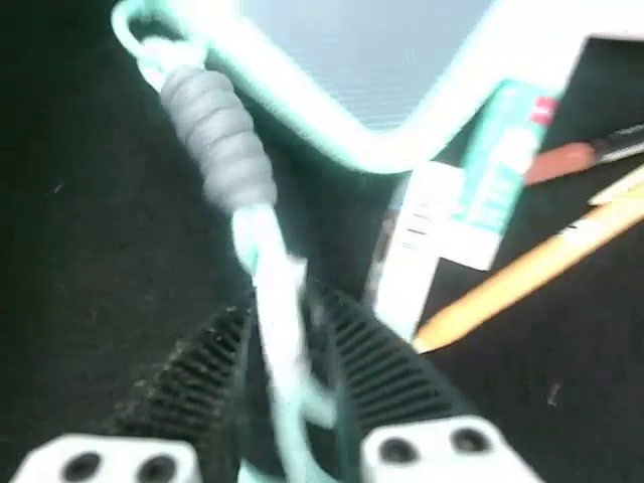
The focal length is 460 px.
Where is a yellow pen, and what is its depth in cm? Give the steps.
Location: (609, 220)
Opposite edges: (522, 255), (541, 285)
Span in the image = sqrt((541 - 522)^2 + (285 - 255)^2) = 36 px
Physical span: about 1.3 cm
Distance from the camera = focal length * physical span / span in the image = 460 * 1.3 / 36 = 16.6 cm
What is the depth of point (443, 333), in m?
0.166
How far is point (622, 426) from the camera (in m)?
0.196
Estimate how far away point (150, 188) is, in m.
0.148
